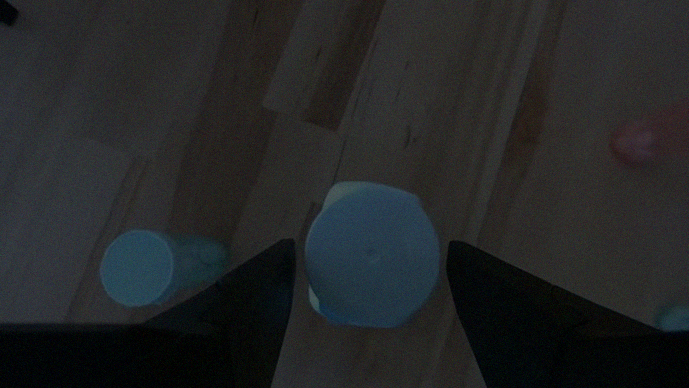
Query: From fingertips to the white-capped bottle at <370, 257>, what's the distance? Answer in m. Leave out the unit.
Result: 0.017
